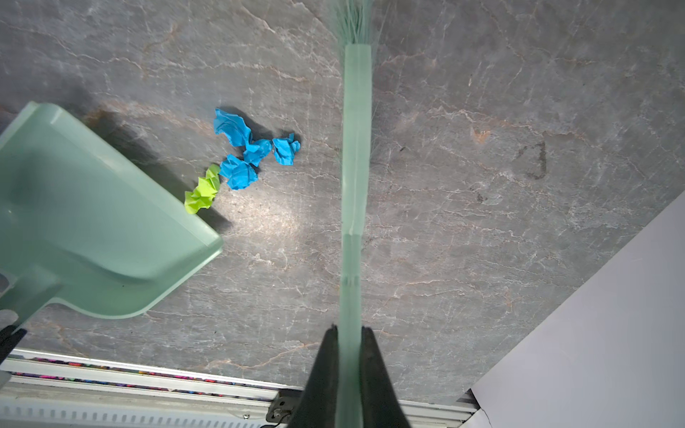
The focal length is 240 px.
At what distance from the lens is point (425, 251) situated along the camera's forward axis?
0.928 ft

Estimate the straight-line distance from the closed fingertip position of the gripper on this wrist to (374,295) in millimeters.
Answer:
217

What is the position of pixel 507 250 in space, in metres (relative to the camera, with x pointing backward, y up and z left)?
(-0.305, -0.053, -0.204)

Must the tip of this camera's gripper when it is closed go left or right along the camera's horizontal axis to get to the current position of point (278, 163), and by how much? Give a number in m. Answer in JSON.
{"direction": "left", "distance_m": 0.059}

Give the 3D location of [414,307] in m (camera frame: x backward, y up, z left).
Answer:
(-0.323, -0.127, -0.091)

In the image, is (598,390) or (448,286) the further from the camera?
(598,390)

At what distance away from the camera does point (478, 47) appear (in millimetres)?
195

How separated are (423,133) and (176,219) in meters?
0.233

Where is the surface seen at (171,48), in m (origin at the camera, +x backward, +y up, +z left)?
(-0.165, 0.102, 0.121)

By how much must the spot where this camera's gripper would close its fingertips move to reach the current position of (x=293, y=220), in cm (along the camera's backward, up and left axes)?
(-14.3, 3.7, 5.2)

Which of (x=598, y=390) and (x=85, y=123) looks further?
(x=598, y=390)

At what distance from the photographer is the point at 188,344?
0.291 m

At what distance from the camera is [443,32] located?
186 millimetres

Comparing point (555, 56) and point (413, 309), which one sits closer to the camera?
point (555, 56)

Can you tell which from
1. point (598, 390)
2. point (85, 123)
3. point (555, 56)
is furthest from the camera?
point (598, 390)

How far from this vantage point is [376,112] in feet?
0.671

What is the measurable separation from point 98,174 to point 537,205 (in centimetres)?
42.7

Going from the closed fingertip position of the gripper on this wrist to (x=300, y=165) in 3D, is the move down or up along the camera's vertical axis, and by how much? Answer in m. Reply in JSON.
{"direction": "up", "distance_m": 0.085}

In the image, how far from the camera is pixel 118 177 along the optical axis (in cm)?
19.2

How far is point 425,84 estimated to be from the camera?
0.660 ft

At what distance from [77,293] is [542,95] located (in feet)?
1.463

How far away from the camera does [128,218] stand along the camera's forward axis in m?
0.206

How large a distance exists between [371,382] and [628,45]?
1.107 ft

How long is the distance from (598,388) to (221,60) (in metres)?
0.626

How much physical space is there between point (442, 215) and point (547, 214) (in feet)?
0.447

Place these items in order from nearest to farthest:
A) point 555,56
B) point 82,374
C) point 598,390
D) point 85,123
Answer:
point 85,123, point 555,56, point 82,374, point 598,390

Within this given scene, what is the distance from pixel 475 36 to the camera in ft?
0.627
